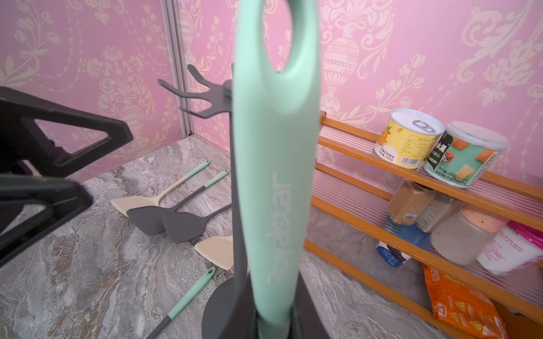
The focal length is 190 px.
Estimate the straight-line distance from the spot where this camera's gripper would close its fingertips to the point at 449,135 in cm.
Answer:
31.9

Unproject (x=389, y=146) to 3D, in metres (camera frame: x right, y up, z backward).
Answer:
(0.187, 0.029, -0.302)

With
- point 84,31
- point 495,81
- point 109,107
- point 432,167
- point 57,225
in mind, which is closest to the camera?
point 57,225

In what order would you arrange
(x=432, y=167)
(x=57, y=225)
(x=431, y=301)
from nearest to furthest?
(x=57, y=225) < (x=432, y=167) < (x=431, y=301)

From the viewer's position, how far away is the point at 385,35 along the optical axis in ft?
1.261

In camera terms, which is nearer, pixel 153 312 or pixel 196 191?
pixel 153 312

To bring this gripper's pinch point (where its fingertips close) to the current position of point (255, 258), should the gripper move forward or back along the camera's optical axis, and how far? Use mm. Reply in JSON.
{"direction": "back", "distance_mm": 39}

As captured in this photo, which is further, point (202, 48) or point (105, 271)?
point (202, 48)

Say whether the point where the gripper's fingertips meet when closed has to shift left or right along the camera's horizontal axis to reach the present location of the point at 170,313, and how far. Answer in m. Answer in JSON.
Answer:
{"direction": "left", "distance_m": 0.190}

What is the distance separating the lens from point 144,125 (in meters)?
0.733

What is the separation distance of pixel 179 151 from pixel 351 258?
683 mm

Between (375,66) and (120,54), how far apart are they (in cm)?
73.0

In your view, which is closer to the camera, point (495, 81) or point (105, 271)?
point (495, 81)

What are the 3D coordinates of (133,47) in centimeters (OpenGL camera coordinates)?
(-44.5, 35.8, -61.1)

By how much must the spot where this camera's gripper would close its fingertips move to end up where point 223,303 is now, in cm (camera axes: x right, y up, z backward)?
(-9.8, -20.5, -28.4)

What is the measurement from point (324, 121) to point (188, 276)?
428 mm

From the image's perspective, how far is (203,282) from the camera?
0.401 metres

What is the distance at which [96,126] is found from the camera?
137 millimetres

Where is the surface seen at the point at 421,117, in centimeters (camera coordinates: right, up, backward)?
(23.7, 7.2, -30.0)

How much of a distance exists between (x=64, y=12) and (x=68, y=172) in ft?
1.953

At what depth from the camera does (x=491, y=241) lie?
0.303 metres

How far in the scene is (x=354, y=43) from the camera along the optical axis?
41.9 centimetres

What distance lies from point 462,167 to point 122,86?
876mm

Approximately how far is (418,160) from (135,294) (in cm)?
56.1

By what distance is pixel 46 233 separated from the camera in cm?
9.5

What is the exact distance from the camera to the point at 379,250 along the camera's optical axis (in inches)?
19.14

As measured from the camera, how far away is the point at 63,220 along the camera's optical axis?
9.6 centimetres
